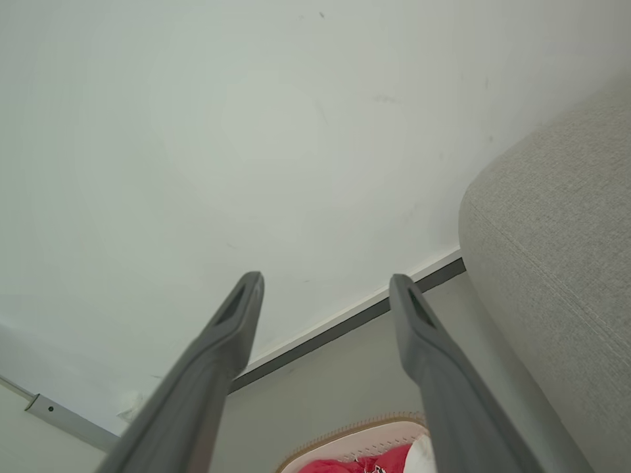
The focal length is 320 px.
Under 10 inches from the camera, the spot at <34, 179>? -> no
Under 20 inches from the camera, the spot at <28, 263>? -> no
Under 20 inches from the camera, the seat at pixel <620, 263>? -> yes
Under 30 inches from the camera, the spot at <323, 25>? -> yes
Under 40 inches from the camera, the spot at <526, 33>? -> yes
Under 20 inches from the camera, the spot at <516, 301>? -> yes
